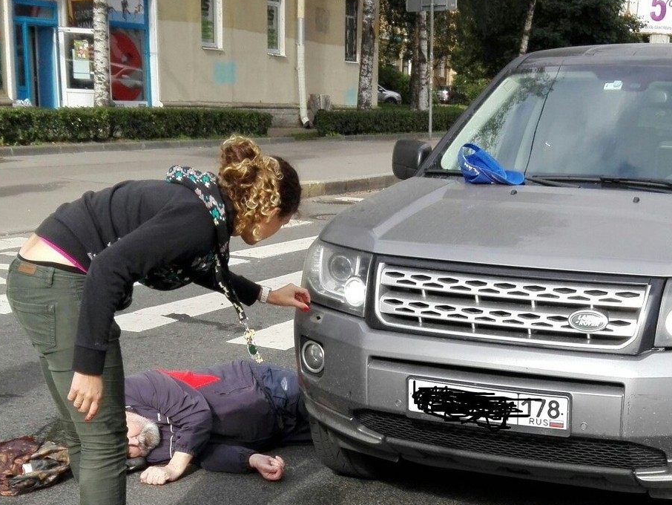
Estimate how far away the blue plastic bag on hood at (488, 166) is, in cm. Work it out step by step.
Endpoints: (461, 146), (522, 184)
Physical span ≈ 31.2 cm
Apparent span = √((522 − 461)² + (184 − 146)²) = 72 px
Focal length ≈ 1100 px
Depth = focal length × physical span / apparent span = 1100 × 31.2 / 72 = 476.7 cm
